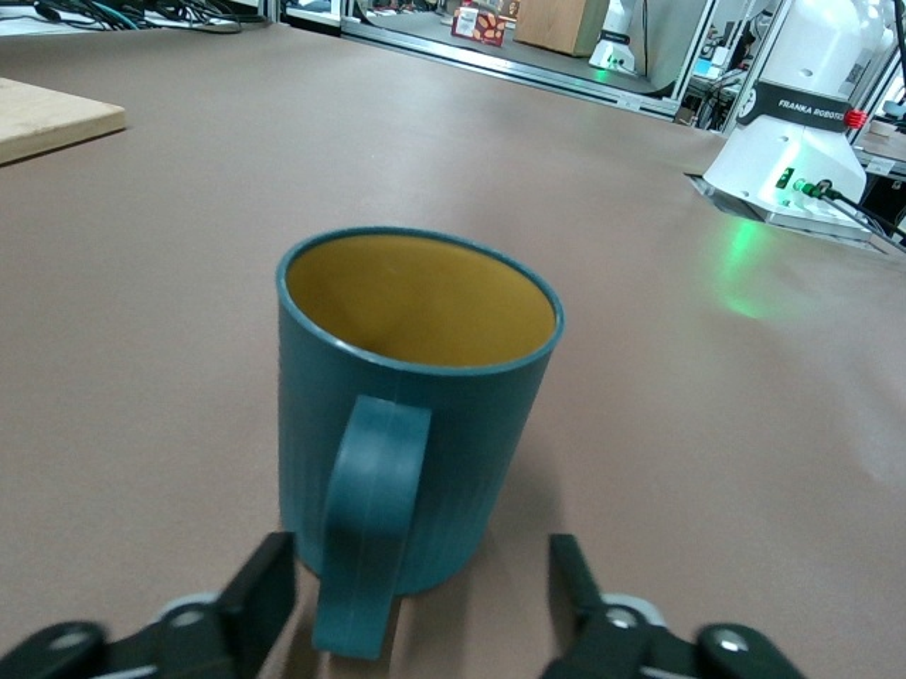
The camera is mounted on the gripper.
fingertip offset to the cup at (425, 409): right: 3 millimetres, up: 51 millimetres and back: 36 millimetres
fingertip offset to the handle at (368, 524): left: 8 millimetres, up: 31 millimetres and back: 50 millimetres
